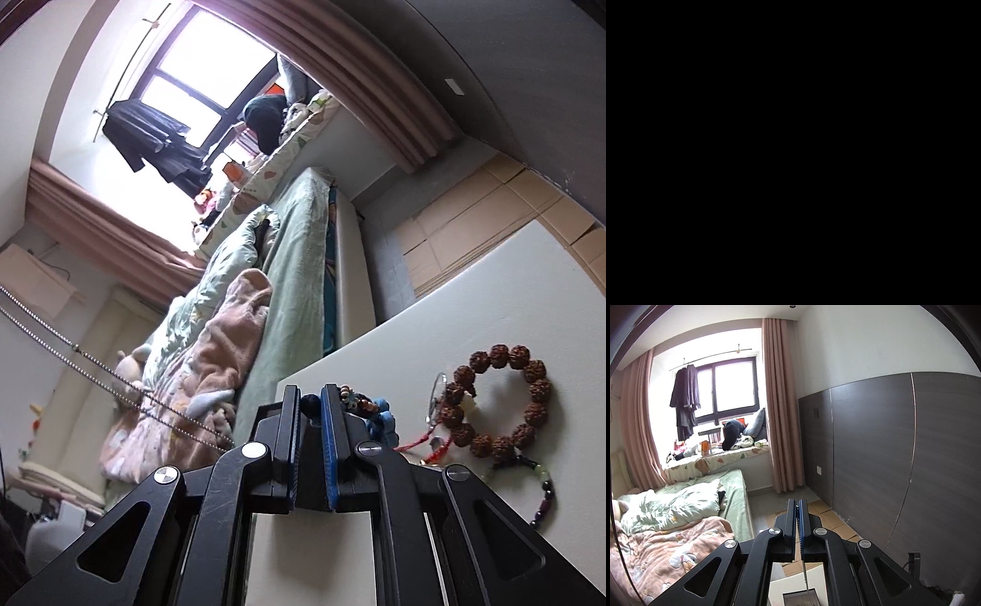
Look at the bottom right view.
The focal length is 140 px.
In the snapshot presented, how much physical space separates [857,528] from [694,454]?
2334mm

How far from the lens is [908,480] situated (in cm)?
58.8

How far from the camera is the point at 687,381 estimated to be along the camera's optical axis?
4.195 feet

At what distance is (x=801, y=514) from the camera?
101mm

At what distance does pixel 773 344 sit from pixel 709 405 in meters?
1.607

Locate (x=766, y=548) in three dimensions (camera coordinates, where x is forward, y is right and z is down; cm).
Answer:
(6.4, -1.6, 4.2)

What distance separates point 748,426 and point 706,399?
1.126 meters

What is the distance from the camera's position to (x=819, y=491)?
165.9 centimetres

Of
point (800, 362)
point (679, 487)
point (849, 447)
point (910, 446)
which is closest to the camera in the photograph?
point (910, 446)

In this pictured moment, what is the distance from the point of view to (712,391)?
201.7 cm

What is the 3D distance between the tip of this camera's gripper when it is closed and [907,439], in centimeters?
72.0

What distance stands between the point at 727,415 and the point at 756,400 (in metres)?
0.606

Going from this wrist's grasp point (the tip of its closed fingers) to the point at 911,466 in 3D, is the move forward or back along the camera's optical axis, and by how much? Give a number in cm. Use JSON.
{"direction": "forward", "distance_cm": 42.6}

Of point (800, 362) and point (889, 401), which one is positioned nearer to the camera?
point (889, 401)

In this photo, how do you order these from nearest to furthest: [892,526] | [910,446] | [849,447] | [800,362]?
[910,446]
[892,526]
[849,447]
[800,362]

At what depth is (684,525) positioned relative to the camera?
60.7 cm

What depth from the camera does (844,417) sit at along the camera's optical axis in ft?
3.293

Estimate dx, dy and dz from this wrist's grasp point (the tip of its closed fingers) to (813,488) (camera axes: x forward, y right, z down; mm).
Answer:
(1689, 215, 251)

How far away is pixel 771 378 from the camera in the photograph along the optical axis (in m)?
1.361

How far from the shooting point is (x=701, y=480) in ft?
4.432

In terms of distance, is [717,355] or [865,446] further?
[717,355]

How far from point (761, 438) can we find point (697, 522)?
136.5 centimetres

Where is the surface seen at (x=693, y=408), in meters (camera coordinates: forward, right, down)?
(1.599, -1.558, -0.866)

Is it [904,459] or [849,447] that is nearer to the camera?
[904,459]

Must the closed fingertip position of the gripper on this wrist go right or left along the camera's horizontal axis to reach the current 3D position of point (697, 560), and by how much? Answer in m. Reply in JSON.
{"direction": "left", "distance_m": 0.394}

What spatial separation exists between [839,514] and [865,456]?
2.303ft

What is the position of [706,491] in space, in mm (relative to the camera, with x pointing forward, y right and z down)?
(865, -643, 178)
